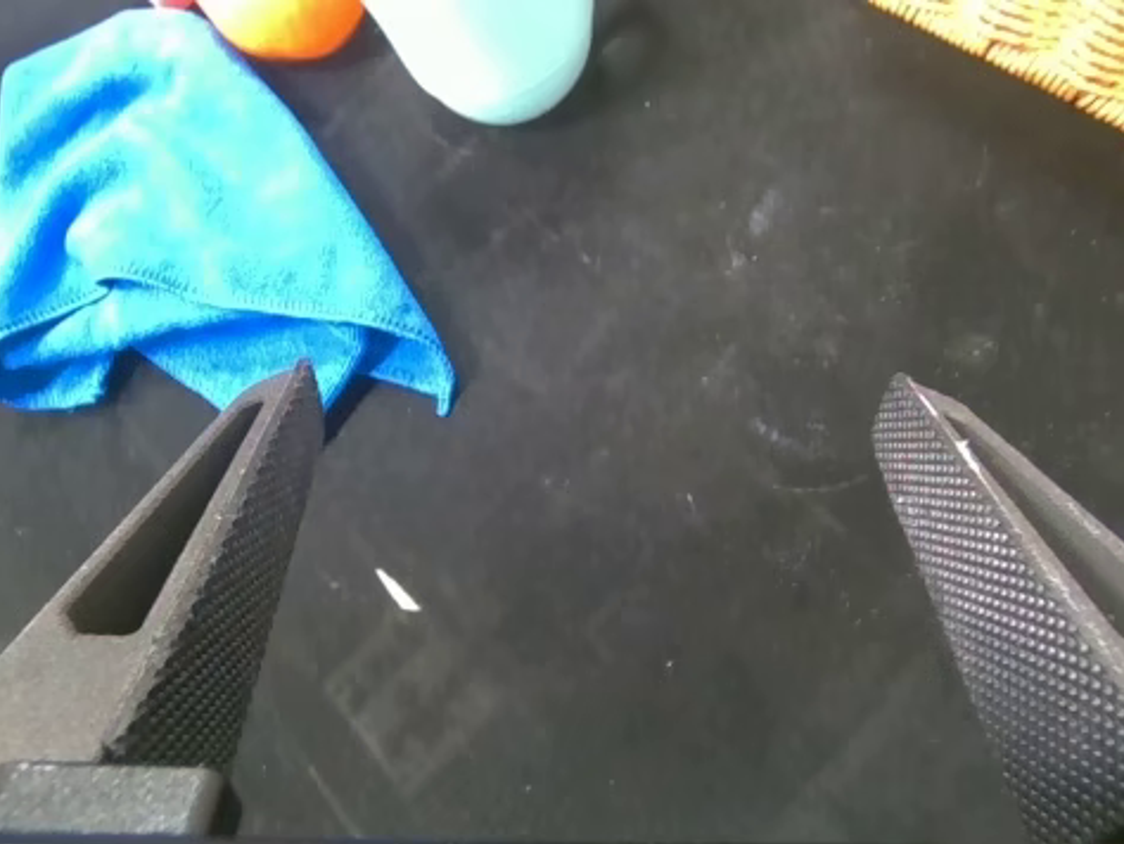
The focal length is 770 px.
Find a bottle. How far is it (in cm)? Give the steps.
Pixel: (489, 50)
Opposite edges: (404, 62), (584, 62)
Size in the image = 584 - 404 = 180 px
Physical size: about 6.5 cm
Distance = focal length * physical size / size in the image = 770 * 6.5 / 180 = 27.8 cm
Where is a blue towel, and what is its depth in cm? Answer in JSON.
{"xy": [183, 250], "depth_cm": 28.6}
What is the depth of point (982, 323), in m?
0.237
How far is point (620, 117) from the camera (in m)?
0.286
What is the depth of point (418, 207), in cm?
30.2
